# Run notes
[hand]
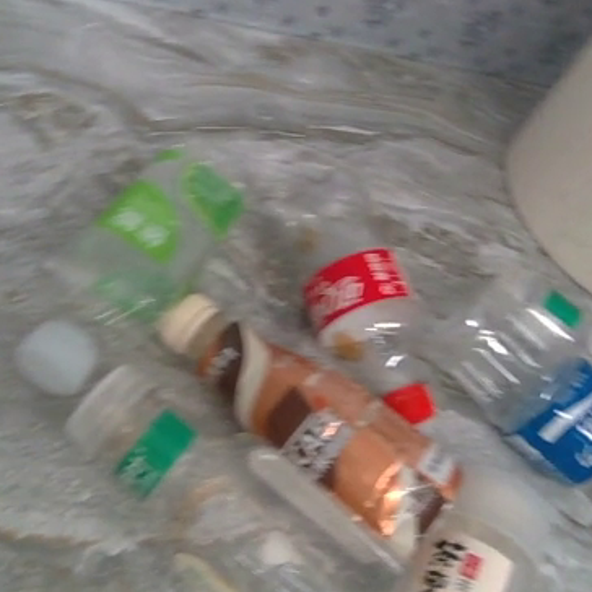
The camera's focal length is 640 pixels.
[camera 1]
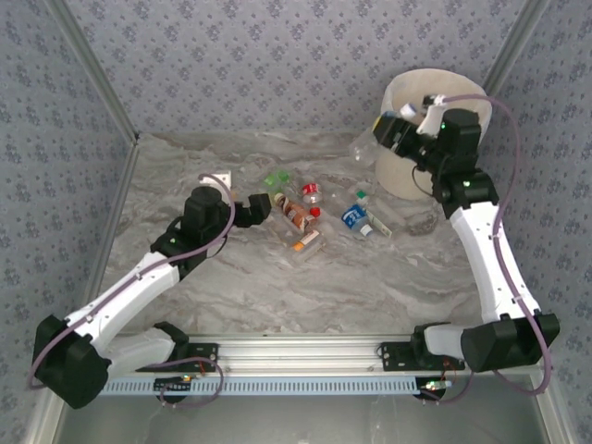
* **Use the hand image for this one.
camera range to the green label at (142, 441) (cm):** 26.6
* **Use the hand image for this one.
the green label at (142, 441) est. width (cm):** 1.8
